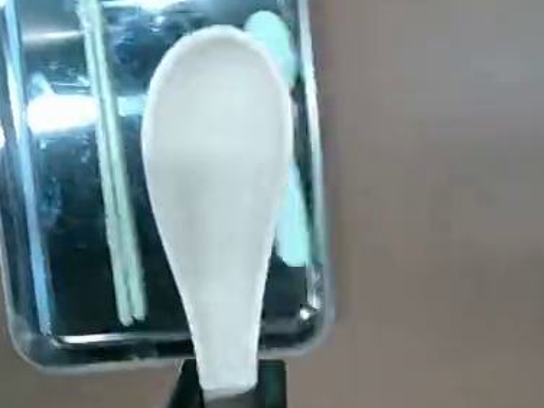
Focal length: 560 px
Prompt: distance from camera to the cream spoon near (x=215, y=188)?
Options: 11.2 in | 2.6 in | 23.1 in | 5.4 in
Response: 5.4 in

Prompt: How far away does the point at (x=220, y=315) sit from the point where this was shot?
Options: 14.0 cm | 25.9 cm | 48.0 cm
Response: 14.0 cm

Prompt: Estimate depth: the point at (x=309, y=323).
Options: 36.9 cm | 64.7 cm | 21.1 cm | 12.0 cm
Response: 36.9 cm

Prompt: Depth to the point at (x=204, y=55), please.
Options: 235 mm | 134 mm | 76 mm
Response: 134 mm

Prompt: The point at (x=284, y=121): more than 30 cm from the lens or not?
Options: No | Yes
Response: No

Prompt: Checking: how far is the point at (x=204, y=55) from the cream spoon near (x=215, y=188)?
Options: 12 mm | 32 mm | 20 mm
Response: 32 mm

